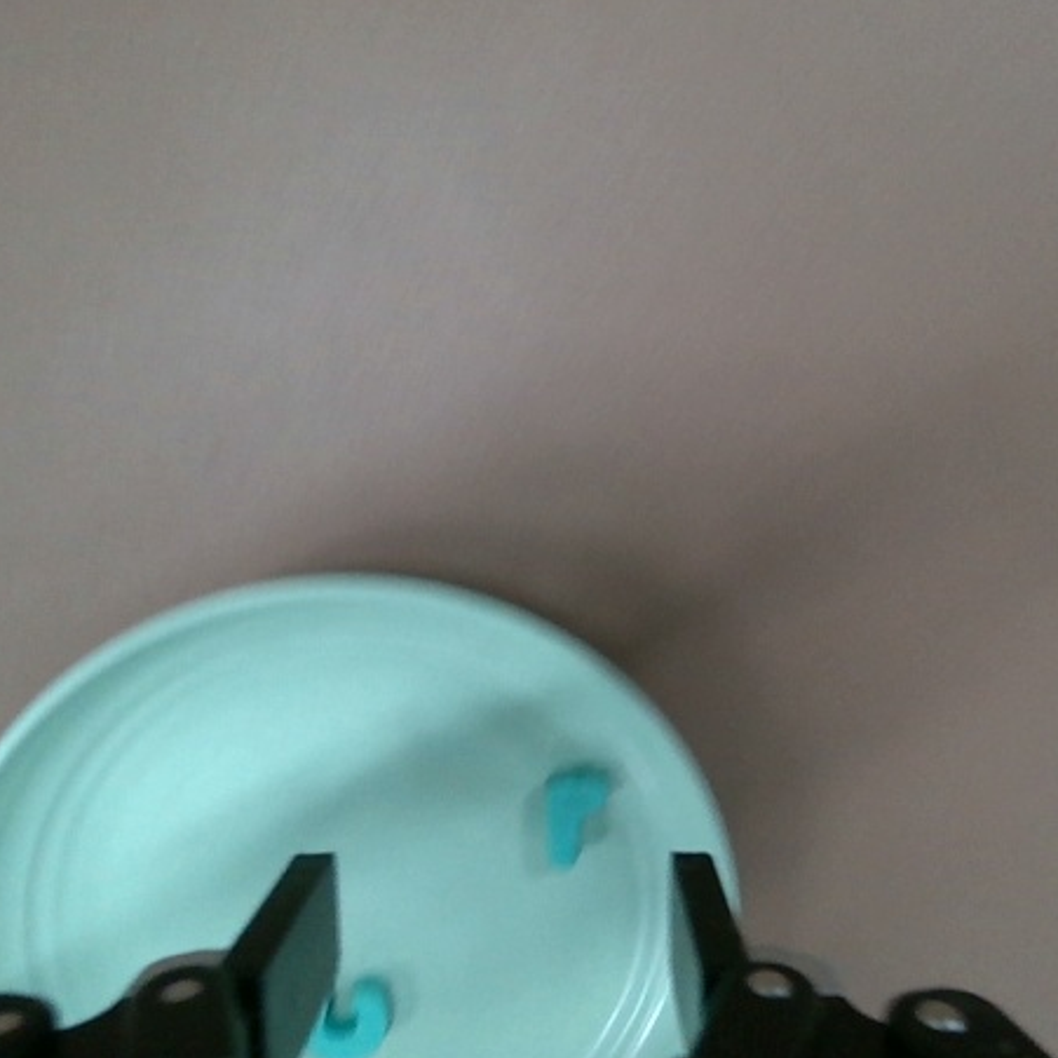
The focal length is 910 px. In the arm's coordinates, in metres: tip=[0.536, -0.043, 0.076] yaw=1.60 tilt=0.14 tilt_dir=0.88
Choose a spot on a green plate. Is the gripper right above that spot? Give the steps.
Green plate: at (500, 798)
Going straight down, the gripper lands at: (487, 734)
Error right in the picture ≈ 0.002 m
Error up in the picture ≈ -0.019 m
Picture right, in the arm's axes = (cos(yaw), sin(yaw)) = (cos(1.60), sin(1.60)) = (-0.029, 1.000)
Picture up, in the arm's axes = (-sin(yaw), cos(yaw)) = (-1.000, -0.029)
Move = error right * picture right + error up * picture up = 0.002 * (-0.029, 1.000) + (-0.019) * (-1.000, -0.029) = (0.019, 0.003) m
Goal = tip + move = (0.536, -0.043) + (0.019, 0.003) = (0.555, -0.040) m
Distance to move = sqrt(0.019^2 + 0.003^2) = 0.019 m
Lined up (within 0.02 m)? 0.019 < 0.02, so yes
